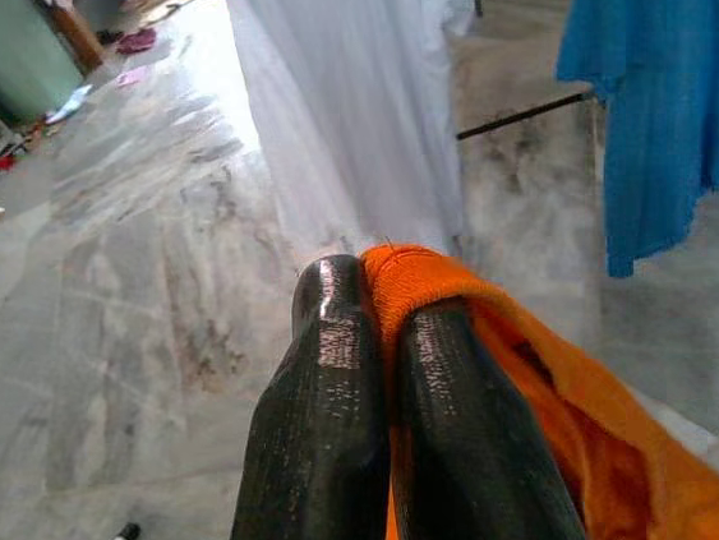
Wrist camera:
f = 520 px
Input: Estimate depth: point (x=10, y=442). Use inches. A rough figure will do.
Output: 41 in
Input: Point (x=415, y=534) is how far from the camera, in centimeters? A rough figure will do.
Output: 7 cm
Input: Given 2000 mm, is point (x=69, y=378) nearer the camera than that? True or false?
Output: True
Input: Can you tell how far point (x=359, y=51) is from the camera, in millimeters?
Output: 591 mm
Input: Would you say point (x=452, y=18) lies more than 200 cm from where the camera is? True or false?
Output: False
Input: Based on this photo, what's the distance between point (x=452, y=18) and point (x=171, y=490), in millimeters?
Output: 852 mm
